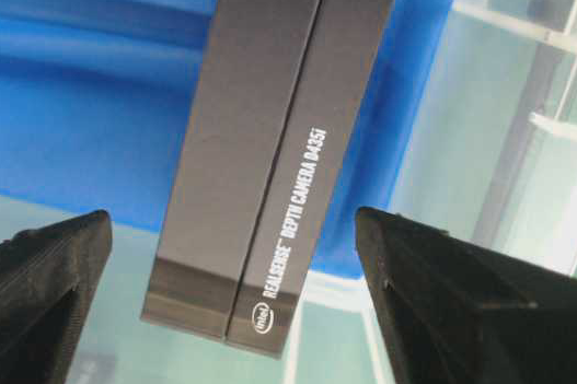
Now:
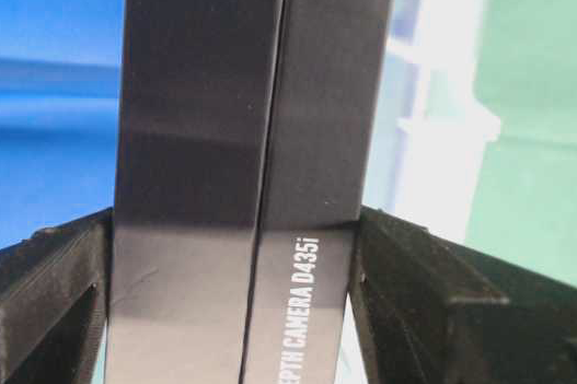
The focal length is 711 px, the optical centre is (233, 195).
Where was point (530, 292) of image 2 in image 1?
on the gripper
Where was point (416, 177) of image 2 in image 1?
[547, 187]
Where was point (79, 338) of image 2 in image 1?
on the gripper
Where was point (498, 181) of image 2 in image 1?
out of view
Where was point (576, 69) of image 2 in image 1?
out of view
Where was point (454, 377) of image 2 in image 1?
on the gripper
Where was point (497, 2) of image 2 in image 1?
out of view
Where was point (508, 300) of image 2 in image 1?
on the gripper
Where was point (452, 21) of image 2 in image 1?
out of view
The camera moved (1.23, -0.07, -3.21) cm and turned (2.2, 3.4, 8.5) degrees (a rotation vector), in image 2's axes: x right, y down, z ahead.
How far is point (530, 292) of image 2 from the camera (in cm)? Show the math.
Same point in image 1: it moves with the camera, so can't triangulate
Estimated depth ≈ 9.9 cm
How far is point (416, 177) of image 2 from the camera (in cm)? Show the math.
Same point in image 1: (547, 187)
Lens distortion: small
Corrected for the turn = (547, 187) rotated by (-2.2, -3.4, -8.5) degrees = (495, 172)
Shift in x = 495 - 416 = 79 px
Pixels from centre = 495 - 233 = 262 px
Depth = (focal length × move right - pixels from centre × move ahead) / shift = (711 × 1.23 - 262 × (-3.21)) / 79 = (874.53 - (-841.02)) / 79 = 1715.55 / 79 = 21.7 cm
